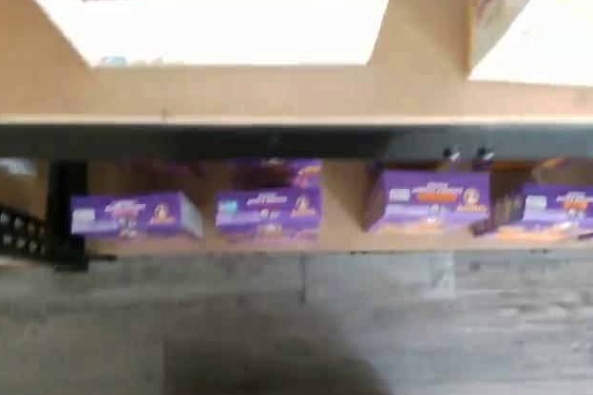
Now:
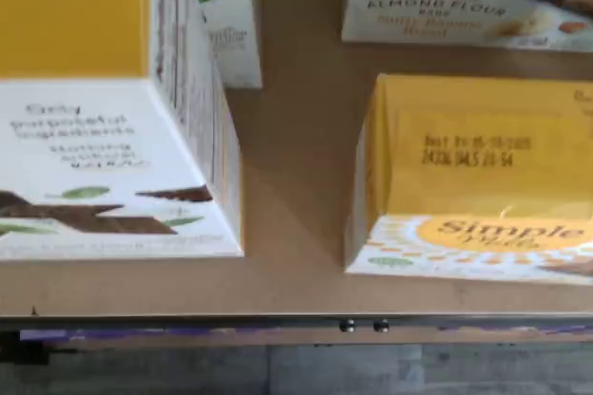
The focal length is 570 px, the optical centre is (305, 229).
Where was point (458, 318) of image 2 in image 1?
[573, 133]
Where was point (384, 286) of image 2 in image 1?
[507, 94]
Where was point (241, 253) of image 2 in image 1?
[364, 62]
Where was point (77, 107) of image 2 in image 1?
out of view
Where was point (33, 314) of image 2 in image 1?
[164, 117]
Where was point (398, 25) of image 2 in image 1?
out of view
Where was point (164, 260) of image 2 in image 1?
[288, 68]
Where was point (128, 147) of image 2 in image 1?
out of view
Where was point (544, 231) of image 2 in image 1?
out of view
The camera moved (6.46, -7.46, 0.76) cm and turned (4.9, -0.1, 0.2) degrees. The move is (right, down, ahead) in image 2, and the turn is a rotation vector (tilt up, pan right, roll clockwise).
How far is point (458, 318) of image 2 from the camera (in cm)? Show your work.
In image 1: (573, 133)
Lens distortion: small
Corrected for the turn = (573, 133) rotated by (-4.9, 0.1, -0.2) degrees = (571, 182)
Disparity in y = 182 − 318 = -136 px
Pixels from centre = 182 − 229 = -47 px
Depth = (focal length × move down − pixels from centre × move ahead) ÷ disparity = (570 × (-7.46) − (-47) × 0.76) ÷ (-136) = (-4252.2 − (-35.72)) ÷ (-136) = -4216.48 ÷ (-136) = 31.0 cm
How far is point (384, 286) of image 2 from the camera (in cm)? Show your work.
In image 1: (507, 94)
Lens distortion: small
Corrected for the turn = (507, 94) rotated by (-4.9, 0.1, -0.2) degrees = (504, 144)
Disparity in y = 144 − 286 = -142 px
Pixels from centre = 144 − 229 = -85 px
Depth = (focal length × move down − pixels from centre × move ahead) ÷ disparity = (570 × (-7.46) − (-85) × 0.76) ÷ (-142) = (-4252.2 − (-64.6)) ÷ (-142) = -4187.6 ÷ (-142) = 29.5 cm
